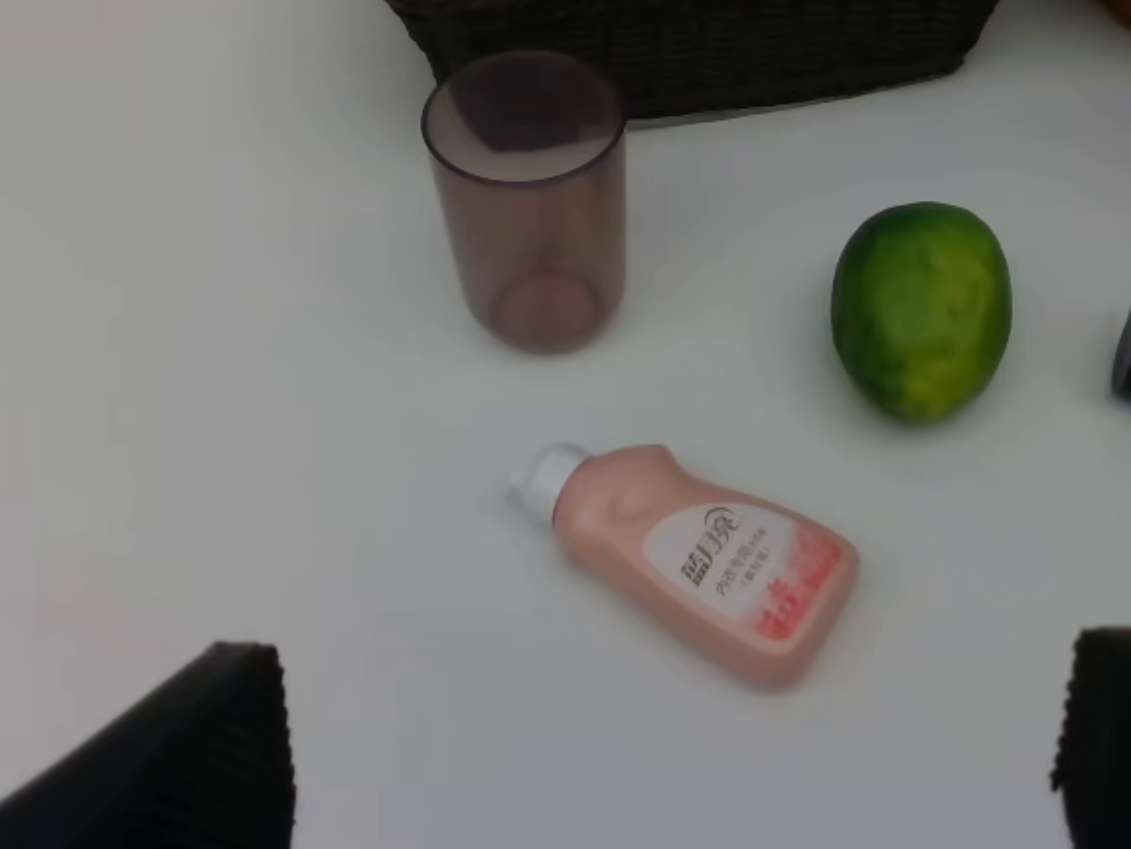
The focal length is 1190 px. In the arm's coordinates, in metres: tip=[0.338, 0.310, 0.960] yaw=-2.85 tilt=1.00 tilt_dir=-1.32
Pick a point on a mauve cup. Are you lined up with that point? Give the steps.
Mauve cup: pixel (526, 198)
Spot straight below the gripper: below the image
Error right in the image ~ -0.029 m
Error up in the image ~ 0.224 m
Image right, in the arm's axes = (cos(yaw), sin(yaw)) = (cos(-2.85), sin(-2.85)) = (-0.958, -0.287)
Image up, in the arm's axes = (-sin(yaw), cos(yaw)) = (0.287, -0.958)
Move = error right * image right + error up * image up = -0.029 * (-0.958, -0.287) + 0.224 * (0.287, -0.958) = (0.092, -0.206) m
Goal = tip + move = (0.338, 0.310) + (0.092, -0.206) = (0.430, 0.104) m
Length of the move = sqrt(0.092**2 + (-0.206)**2) = 0.226 m
Lined up (within 0.02 m)? 0.226 >= 0.02, so no
